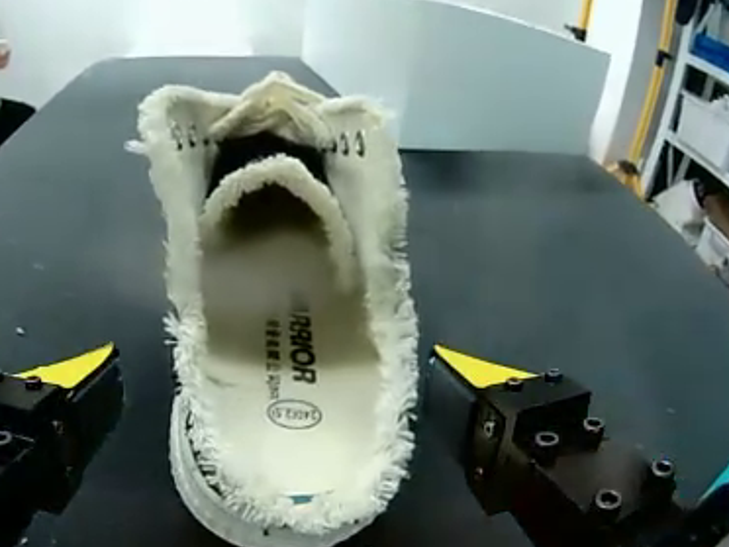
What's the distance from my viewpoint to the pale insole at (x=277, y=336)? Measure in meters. Around 0.145 meters
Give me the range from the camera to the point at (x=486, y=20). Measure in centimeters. Around 31.3 centimeters
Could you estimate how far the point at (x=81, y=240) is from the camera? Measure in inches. Around 7.8 inches
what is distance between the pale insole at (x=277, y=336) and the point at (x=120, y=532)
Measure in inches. Around 3.6 inches
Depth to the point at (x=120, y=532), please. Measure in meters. Around 0.099 meters
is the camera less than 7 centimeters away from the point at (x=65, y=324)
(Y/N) N
